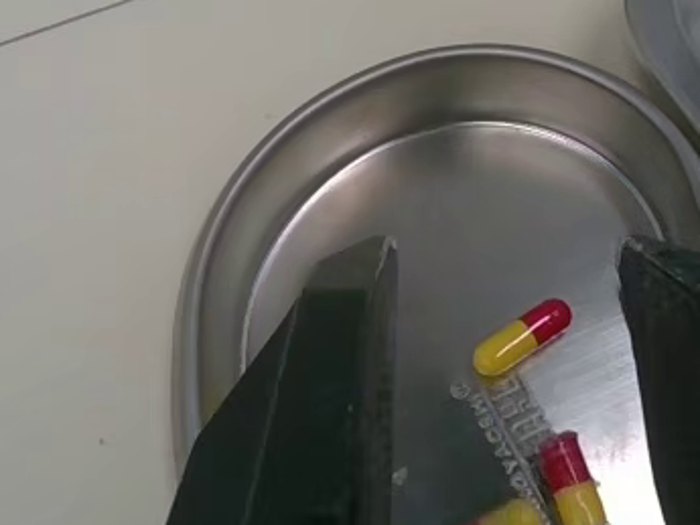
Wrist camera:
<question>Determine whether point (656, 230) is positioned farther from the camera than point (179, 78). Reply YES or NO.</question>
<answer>NO</answer>
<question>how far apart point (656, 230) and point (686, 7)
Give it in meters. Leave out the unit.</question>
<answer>0.059</answer>
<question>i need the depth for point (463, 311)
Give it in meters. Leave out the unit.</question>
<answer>0.175</answer>
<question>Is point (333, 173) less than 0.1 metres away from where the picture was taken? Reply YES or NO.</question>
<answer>NO</answer>
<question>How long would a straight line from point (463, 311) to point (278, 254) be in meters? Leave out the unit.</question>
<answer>0.044</answer>
